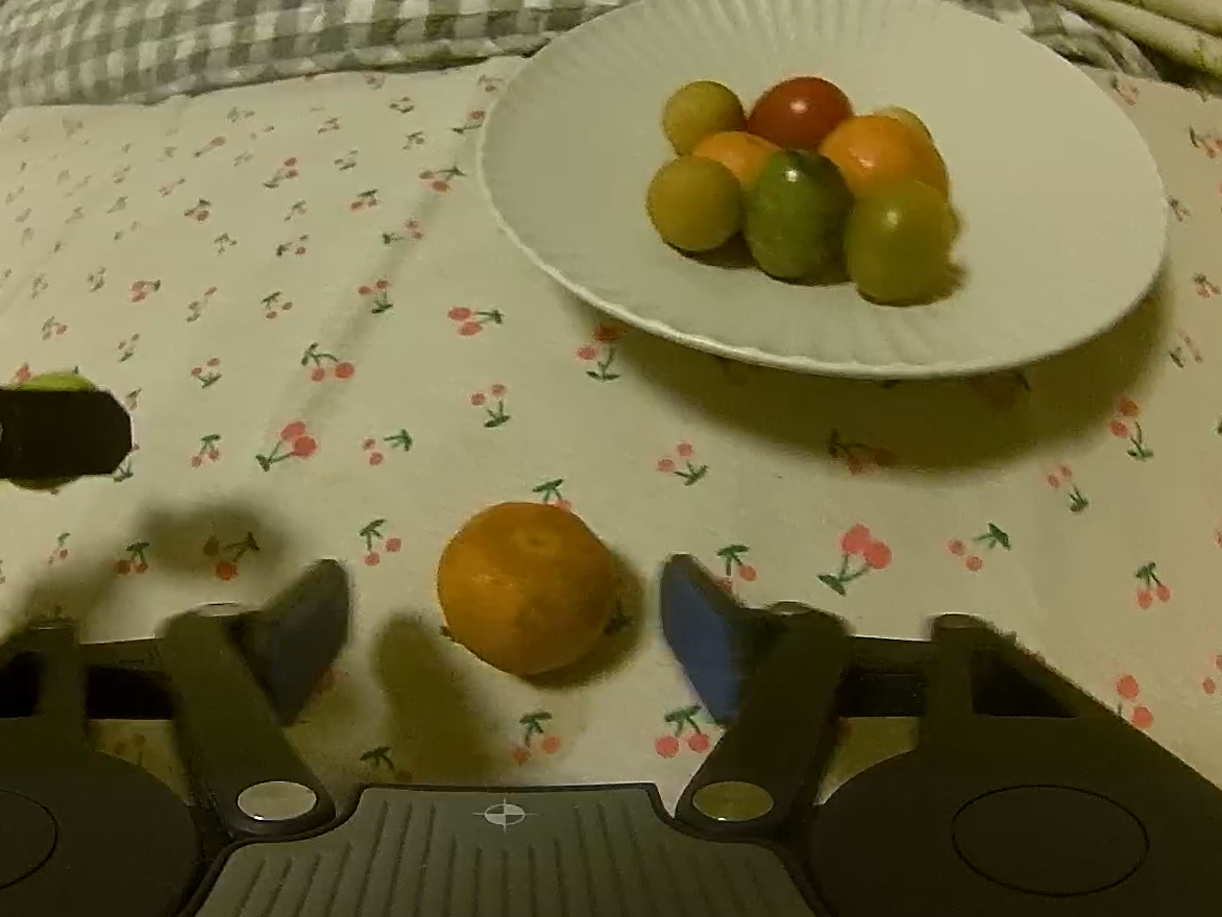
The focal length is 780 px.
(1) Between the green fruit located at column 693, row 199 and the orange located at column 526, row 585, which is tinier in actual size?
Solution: the green fruit
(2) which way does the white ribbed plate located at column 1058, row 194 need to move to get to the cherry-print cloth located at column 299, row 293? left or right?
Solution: left
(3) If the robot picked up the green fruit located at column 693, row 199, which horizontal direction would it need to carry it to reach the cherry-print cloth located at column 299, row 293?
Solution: left
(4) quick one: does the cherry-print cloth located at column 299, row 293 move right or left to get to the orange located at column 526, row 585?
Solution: right
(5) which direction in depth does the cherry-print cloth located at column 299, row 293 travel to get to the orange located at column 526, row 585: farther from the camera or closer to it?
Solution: closer
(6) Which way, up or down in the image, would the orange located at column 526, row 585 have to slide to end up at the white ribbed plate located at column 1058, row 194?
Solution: up
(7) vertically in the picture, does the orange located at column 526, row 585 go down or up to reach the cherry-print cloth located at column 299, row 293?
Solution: up
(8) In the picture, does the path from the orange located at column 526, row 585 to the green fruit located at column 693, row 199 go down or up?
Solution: up
